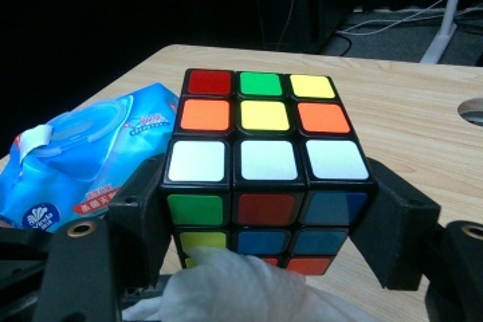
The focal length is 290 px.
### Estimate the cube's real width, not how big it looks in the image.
2.2 inches.

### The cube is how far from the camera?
3.1 inches.

